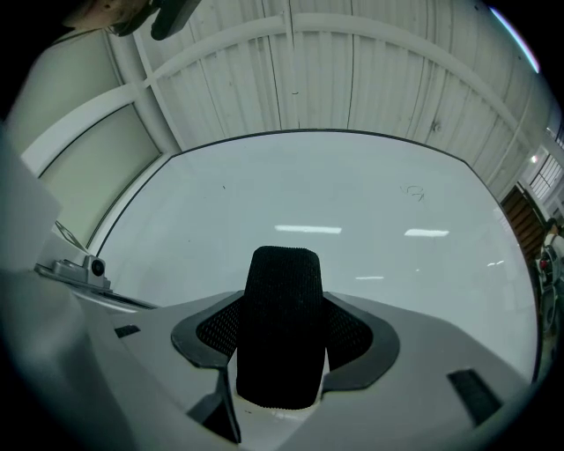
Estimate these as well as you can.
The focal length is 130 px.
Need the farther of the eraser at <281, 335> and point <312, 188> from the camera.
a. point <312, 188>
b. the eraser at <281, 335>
a. point <312, 188>
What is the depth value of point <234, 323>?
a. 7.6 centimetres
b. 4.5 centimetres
a. 7.6 centimetres
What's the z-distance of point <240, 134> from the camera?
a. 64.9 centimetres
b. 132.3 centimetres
b. 132.3 centimetres
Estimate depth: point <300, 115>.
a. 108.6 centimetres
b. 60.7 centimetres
a. 108.6 centimetres
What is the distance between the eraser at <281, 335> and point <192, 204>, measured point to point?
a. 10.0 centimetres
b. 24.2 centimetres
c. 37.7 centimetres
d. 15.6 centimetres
b. 24.2 centimetres
